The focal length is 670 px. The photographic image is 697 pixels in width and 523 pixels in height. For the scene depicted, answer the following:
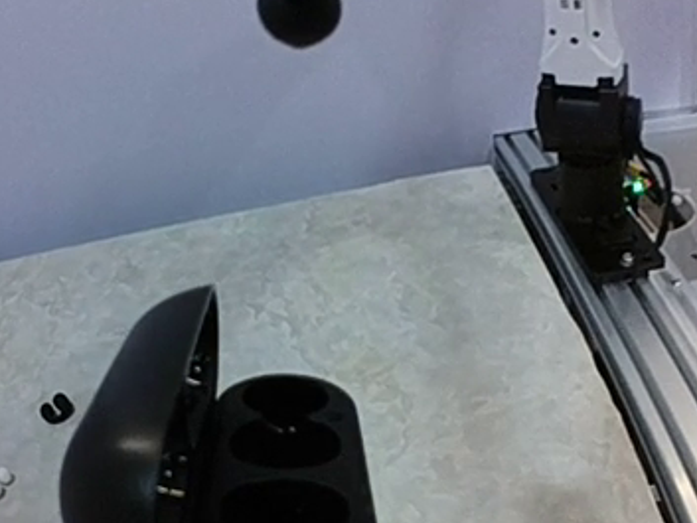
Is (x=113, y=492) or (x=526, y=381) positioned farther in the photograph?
(x=526, y=381)

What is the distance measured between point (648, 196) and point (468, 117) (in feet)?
0.827

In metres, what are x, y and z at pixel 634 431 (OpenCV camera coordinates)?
(0.189, 0.109, 0.404)

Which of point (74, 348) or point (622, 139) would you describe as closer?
point (622, 139)

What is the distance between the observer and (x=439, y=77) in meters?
0.739

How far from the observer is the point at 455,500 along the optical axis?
380 mm

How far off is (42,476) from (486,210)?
46.7 centimetres

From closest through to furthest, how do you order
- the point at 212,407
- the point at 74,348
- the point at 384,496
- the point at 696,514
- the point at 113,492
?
the point at 113,492
the point at 212,407
the point at 696,514
the point at 384,496
the point at 74,348

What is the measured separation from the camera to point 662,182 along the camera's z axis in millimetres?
592

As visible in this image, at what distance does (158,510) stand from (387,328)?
0.469 m

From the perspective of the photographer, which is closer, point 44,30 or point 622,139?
point 622,139

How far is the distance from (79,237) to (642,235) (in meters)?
0.670

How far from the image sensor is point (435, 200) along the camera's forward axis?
27.10 inches

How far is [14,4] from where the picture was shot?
0.665 metres

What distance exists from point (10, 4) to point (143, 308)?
1.296 ft

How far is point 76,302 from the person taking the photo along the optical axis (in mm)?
648

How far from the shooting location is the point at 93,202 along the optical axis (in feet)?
2.645

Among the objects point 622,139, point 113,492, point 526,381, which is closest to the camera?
point 113,492

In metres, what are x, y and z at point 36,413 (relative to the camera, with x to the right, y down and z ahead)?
(-0.259, 0.128, 0.511)

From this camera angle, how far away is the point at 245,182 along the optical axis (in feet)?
2.617

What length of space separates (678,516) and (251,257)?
0.455 meters

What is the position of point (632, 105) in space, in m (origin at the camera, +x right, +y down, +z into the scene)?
(0.229, -0.124, 0.498)

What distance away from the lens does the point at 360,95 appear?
29.36 inches
